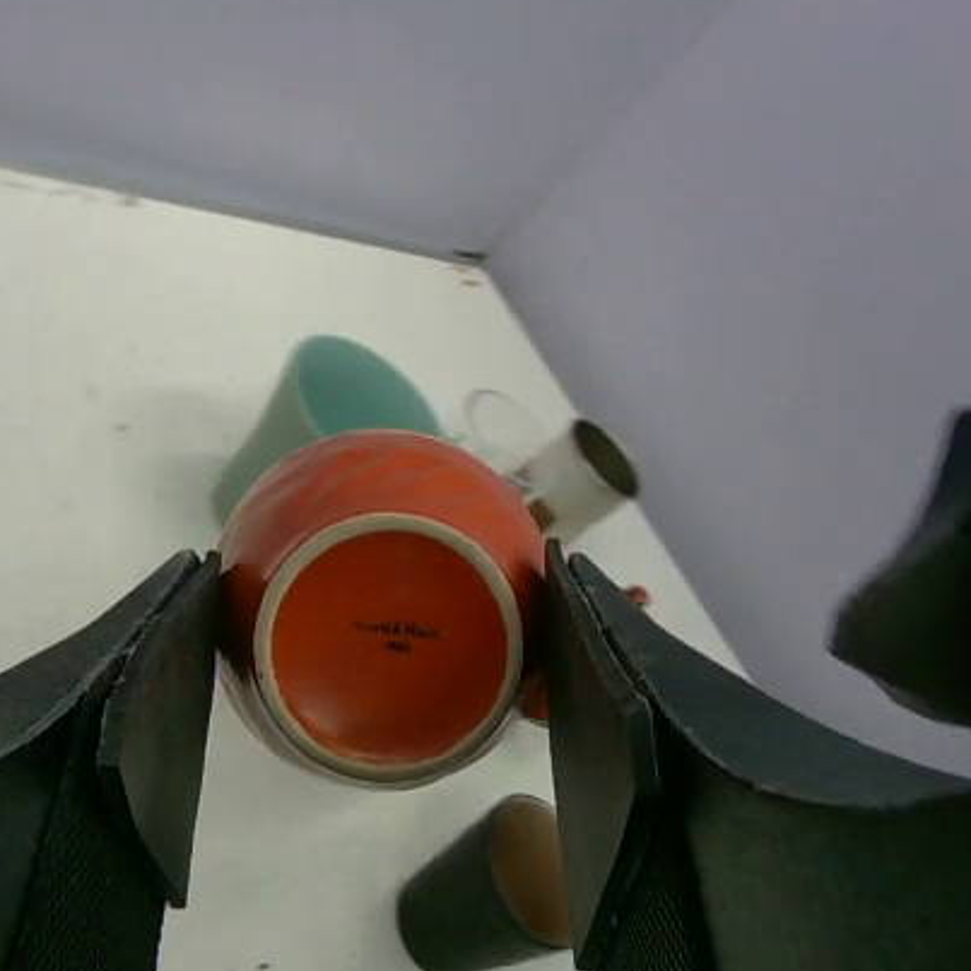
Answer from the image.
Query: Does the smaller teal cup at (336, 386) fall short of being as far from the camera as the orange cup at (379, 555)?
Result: no
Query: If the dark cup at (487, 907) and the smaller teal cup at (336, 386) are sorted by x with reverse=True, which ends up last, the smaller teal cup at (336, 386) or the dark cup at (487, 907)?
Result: the smaller teal cup
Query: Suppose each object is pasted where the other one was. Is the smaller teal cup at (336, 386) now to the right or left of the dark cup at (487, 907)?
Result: right
